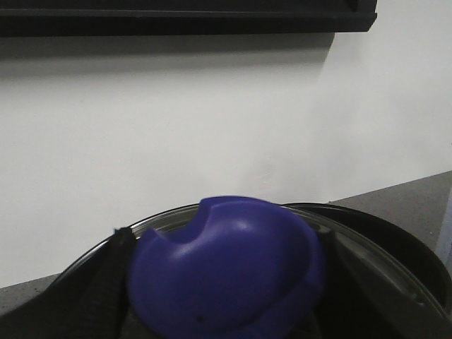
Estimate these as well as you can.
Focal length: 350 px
### sideways offset the dark range hood seen at (24, 18) vs gripper
(A) 0.171 m right (B) 0.171 m left
B

### Tell me whether the jaws would still fall short of the dark range hood seen at (24, 18) once pushed 0.52 m along their axis.
(A) No (B) Yes
A

### Give the vertical distance between the gripper's pointing direction and the dark range hood seen at (24, 18) in the hand-mounted camera view.
(A) 0.077 m down (B) 0.077 m up
B

